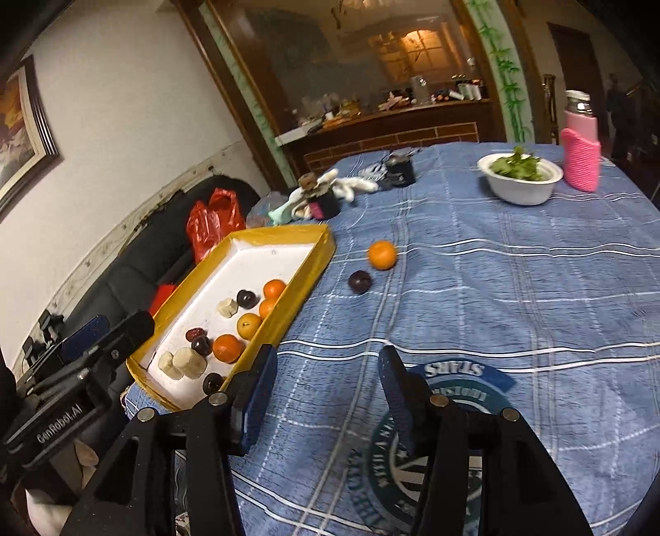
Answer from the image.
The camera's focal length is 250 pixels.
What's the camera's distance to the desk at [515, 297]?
205 millimeters
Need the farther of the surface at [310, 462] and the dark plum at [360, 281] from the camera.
the dark plum at [360, 281]
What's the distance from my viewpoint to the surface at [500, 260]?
240 millimeters
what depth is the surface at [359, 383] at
206 millimeters
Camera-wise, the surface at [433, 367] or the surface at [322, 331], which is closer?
the surface at [433, 367]
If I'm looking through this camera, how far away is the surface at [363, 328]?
252 millimeters
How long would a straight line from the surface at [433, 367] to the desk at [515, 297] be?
116 millimeters
